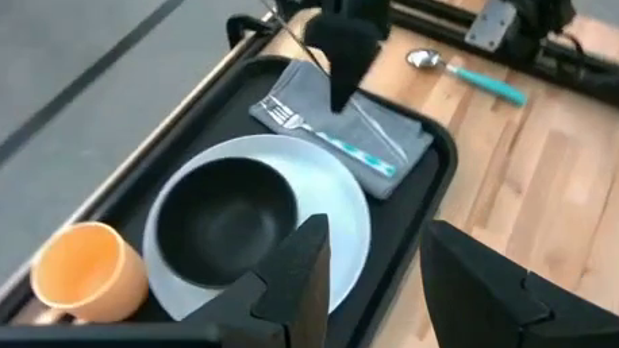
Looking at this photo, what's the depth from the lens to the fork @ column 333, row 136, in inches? 23.5 in
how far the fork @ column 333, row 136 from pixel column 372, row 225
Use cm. 13.6 cm
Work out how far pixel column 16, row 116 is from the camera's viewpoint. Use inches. 68.6 in
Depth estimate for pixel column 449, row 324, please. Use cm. 8.4 cm
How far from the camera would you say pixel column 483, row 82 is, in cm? 63.8 cm
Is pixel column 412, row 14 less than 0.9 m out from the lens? yes
